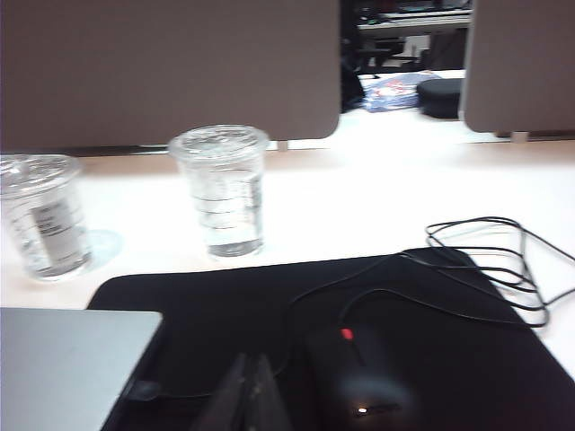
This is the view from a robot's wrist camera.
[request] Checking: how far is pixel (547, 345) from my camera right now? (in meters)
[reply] About 0.308 meters from the camera.
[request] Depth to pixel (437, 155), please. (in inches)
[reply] Pixel (437, 155) sits about 26.6 inches away.
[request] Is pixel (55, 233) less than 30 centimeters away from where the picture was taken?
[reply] no
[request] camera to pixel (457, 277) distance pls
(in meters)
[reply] I'd say 0.377 meters.
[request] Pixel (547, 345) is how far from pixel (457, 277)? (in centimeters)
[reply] The distance is about 9.0 centimeters.
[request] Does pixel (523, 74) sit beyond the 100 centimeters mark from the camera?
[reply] no
